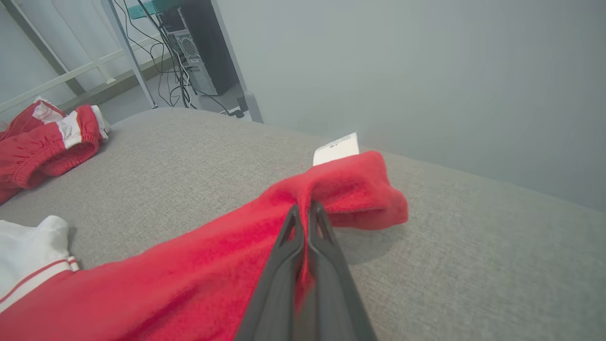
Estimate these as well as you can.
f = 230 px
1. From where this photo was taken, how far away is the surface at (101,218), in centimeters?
22.5 cm
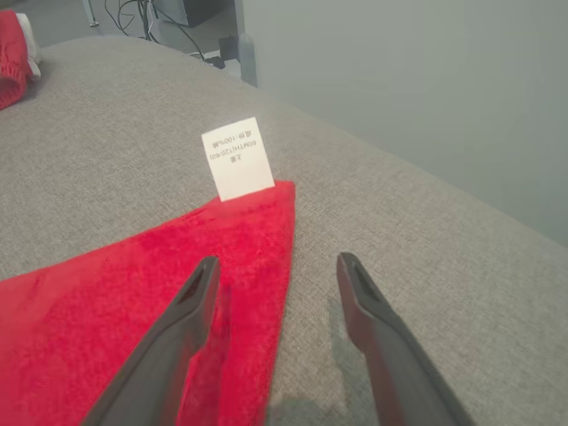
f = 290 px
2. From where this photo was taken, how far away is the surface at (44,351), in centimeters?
10.7 cm
